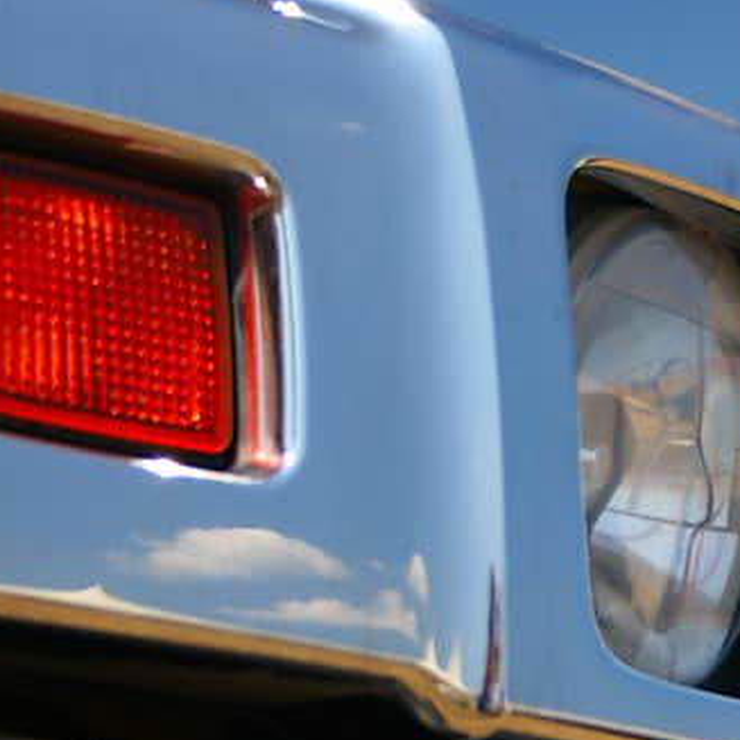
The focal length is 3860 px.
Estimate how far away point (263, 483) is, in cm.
122.2
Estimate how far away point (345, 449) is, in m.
1.24
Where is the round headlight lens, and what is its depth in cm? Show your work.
Pixel: (668, 437)
Endpoints: (659, 216), (682, 682)
Size in pixels = √((682 − 659)² + (682 − 216)²) = 467 px
Actual size ≈ 16.9 cm
Depth = focal length × actual size ÷ size in pixels = 3860 × 16.9 ÷ 467 = 139.7 cm
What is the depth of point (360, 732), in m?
1.26
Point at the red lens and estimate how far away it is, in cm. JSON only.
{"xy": [53, 299], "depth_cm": 122.2}
